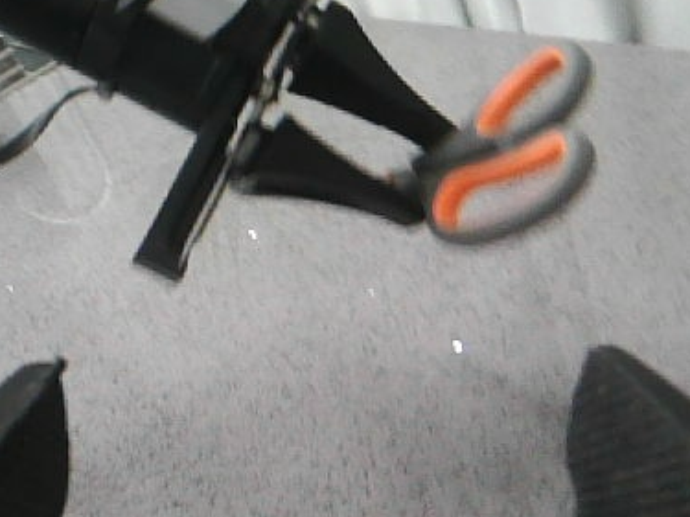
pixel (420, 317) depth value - 0.577 meters
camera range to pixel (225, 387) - 0.583 meters
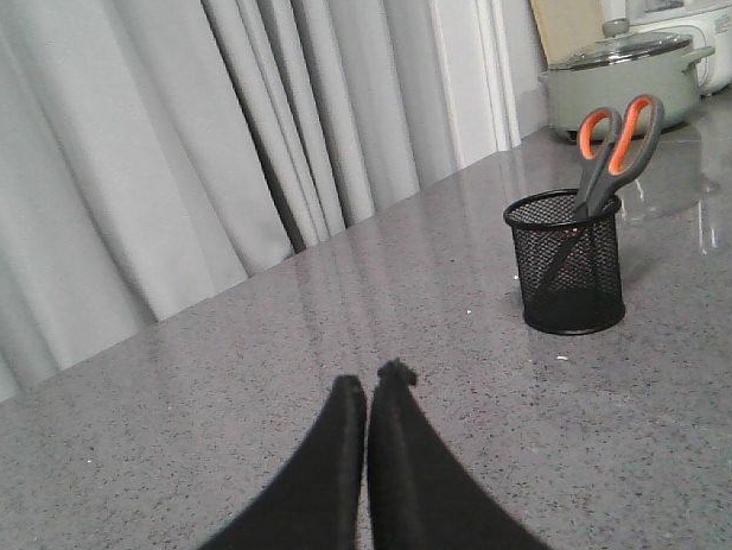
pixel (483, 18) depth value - 1.036 meters
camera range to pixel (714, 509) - 0.296 meters
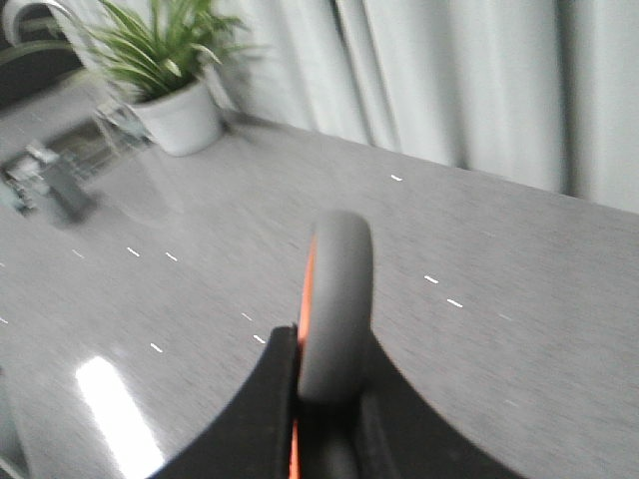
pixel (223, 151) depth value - 1.071 meters
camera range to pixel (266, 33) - 0.924 meters
